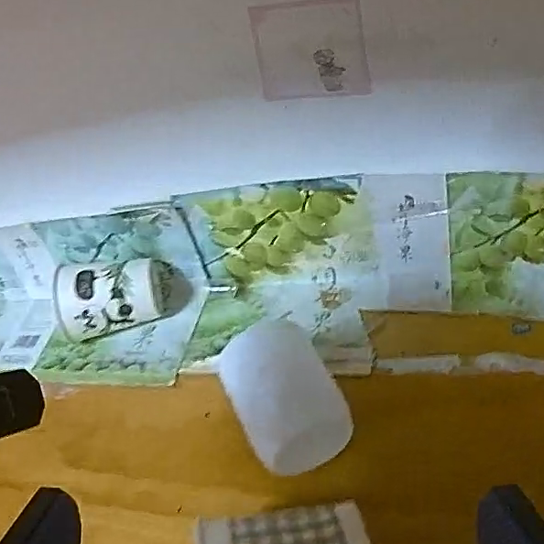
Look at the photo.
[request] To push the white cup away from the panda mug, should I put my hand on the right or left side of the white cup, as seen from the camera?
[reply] left
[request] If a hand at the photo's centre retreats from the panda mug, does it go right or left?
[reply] right
